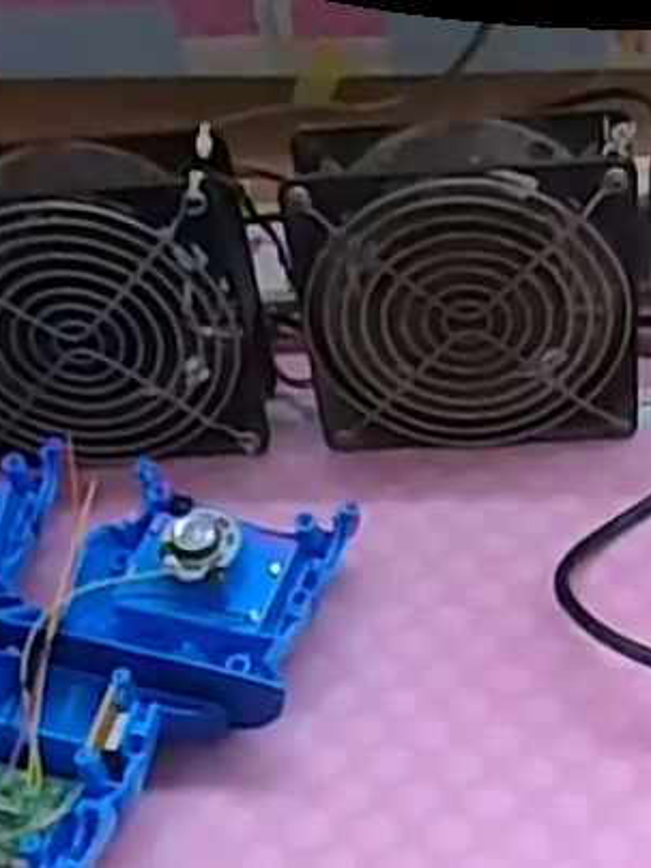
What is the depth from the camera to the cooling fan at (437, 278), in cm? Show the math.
Edges: (289, 274), (637, 274)
Physical size parallel to the image plane ≈ 12.7 cm
Size in pixels = 637 - 289 = 348 px
Focal length ≈ 1380 px
Depth = focal length · physical size / size in pixels = 1380 · 12.7 / 348 = 50.4 cm
